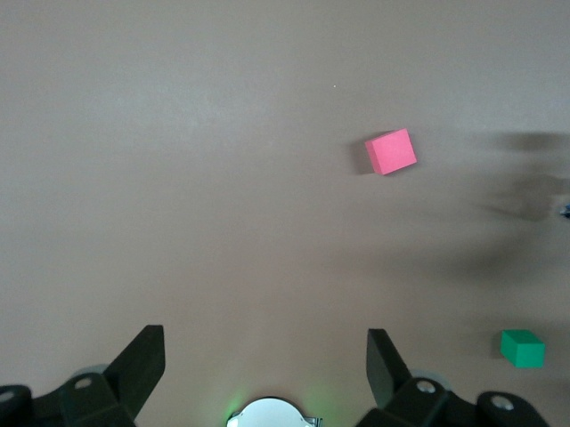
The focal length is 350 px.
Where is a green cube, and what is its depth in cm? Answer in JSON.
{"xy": [521, 347], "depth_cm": 63.7}
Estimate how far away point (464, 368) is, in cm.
69.7
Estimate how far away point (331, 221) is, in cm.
65.2
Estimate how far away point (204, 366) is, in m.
0.720
